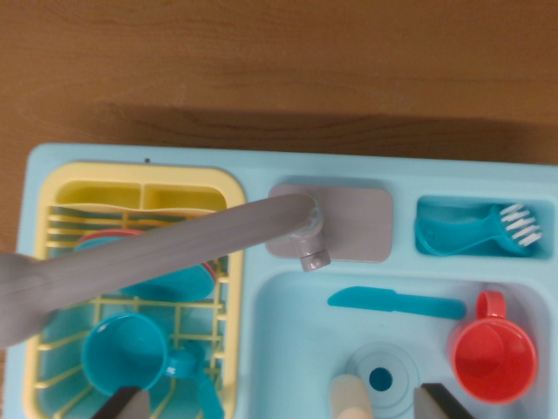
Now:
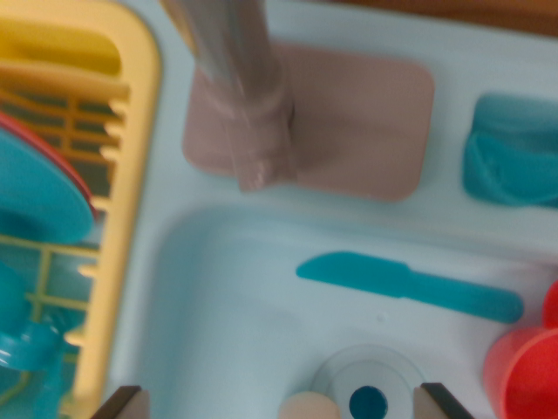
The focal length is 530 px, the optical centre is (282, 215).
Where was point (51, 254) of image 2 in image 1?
[181, 308]
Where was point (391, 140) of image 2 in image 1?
[373, 231]
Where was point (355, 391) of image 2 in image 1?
[372, 371]
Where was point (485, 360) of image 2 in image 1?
[447, 343]
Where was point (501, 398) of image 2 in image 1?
[453, 362]
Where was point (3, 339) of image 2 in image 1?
[170, 360]
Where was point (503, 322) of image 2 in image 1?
[455, 319]
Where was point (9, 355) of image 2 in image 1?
[174, 369]
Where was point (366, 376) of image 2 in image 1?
[378, 361]
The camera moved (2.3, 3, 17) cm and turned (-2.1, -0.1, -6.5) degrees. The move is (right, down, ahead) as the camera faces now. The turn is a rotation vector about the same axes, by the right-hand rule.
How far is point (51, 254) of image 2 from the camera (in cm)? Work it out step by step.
In image 1: (181, 308)
Lens distortion: small
With the camera's turn undone = (181, 308) rotated by (2.1, 0.1, 6.5) degrees = (174, 276)
Shift in x = 174 - 51 = 123 px
Pixels from centre = 174 - 282 = -108 px
Depth = (focal length * move right - pixels from centre * move ahead) / shift = (530 * 2.3 - (-108) * 17) / 123 = (1219 - (-1836)) / 123 = 3055 / 123 = 24.8 cm
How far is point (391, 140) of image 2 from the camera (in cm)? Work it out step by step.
In image 1: (373, 231)
Lens distortion: small
With the camera's turn undone = (373, 231) rotated by (2.1, 0.1, 6.5) degrees = (373, 222)
Shift in y = 222 - 140 = 82 px
Pixels from centre = 222 - 215 = 7 px
Depth = (focal length * move down - pixels from centre * move ahead) / shift = (530 * 3 - 7 * 17) / 82 = (1590 - 119) / 82 = 1471 / 82 = 17.9 cm
